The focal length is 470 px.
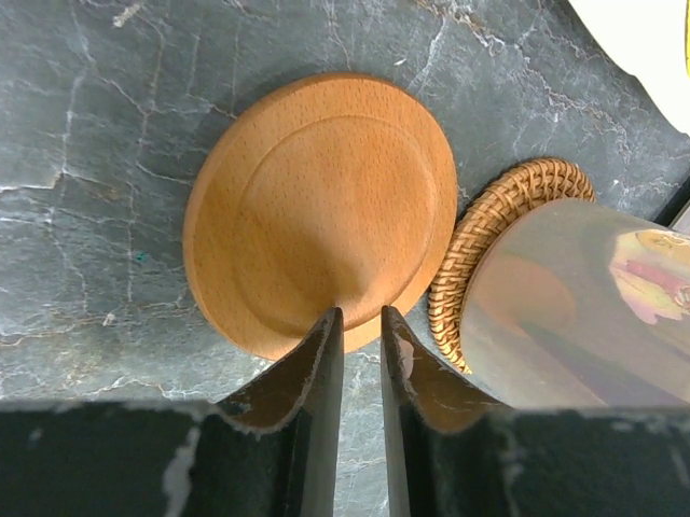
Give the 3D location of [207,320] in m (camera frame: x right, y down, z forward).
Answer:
(-0.040, 0.018, 0.137)

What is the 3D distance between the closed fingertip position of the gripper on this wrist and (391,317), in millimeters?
20

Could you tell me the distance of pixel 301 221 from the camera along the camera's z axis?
5.13 inches

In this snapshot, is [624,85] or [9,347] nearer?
[9,347]

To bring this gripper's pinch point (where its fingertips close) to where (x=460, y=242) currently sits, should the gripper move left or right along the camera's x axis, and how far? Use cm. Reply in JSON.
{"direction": "right", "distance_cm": 3.8}

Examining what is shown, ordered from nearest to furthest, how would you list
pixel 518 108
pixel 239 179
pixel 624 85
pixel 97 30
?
pixel 97 30
pixel 239 179
pixel 518 108
pixel 624 85

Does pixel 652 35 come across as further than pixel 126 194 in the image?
Yes

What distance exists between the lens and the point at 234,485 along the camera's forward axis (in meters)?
0.04

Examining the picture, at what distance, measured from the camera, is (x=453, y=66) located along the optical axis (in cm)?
14.4

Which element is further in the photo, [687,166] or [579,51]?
[687,166]

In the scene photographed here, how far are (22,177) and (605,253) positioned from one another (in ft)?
0.52

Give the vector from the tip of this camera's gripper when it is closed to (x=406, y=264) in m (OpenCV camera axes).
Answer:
(0.016, -0.017, 0.007)

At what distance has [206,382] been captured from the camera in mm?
145

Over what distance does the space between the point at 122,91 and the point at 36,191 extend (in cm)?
2.9

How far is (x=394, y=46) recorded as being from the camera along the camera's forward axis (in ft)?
0.43

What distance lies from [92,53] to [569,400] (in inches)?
6.05

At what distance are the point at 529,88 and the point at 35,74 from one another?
0.483 ft

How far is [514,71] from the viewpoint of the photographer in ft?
0.52

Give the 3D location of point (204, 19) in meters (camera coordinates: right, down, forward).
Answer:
(-0.032, -0.054, 0.106)

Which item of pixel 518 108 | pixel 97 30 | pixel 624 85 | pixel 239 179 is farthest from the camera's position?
pixel 624 85

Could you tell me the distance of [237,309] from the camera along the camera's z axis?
132 millimetres

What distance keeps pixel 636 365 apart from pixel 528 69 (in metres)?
0.10

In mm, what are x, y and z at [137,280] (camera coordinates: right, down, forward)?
(-53, 6, 122)

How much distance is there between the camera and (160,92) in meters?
0.11

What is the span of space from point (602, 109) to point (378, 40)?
0.379 ft

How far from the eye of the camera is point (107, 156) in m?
0.11

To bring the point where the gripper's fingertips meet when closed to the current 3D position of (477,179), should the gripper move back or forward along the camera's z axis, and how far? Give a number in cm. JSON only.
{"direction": "forward", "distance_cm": 1.9}
